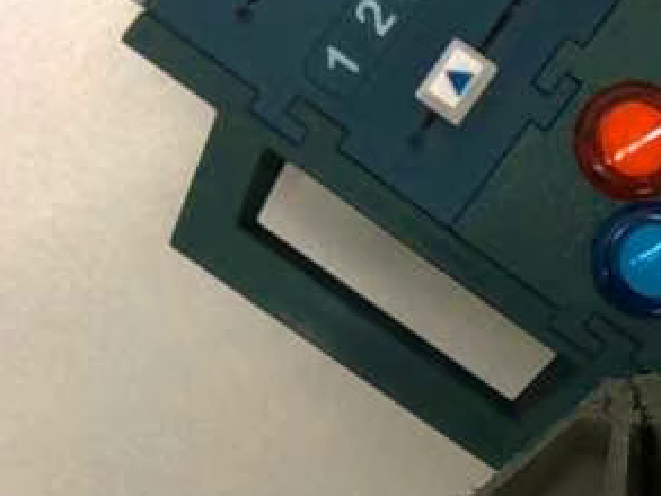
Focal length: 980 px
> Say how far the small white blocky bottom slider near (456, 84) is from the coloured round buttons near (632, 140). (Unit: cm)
It comes to 4.9 cm.
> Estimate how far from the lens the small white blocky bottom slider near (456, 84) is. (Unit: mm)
Depth: 260 mm.
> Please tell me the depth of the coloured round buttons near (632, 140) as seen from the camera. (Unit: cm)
Close to 25.1 cm.
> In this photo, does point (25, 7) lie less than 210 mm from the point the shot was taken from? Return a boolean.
False
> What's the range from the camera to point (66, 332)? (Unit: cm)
Estimated at 37.6 cm.
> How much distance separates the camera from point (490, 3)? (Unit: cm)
It's roughly 26.2 cm from the lens.
